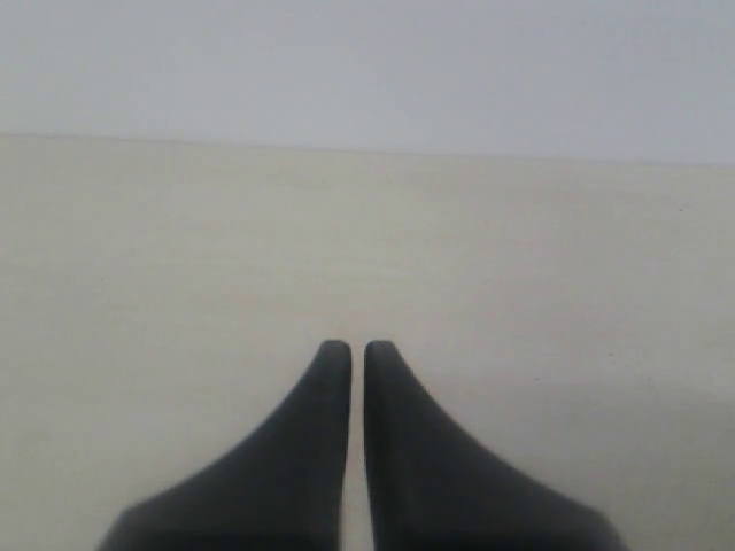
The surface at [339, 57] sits 61.1 centimetres from the camera.
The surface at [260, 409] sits 34.4 centimetres from the camera.
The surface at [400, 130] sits 65.3 centimetres from the camera.
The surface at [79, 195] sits 55.9 centimetres from the camera.
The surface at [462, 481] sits 6.6 centimetres from the camera.
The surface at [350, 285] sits 45.3 centimetres from the camera.
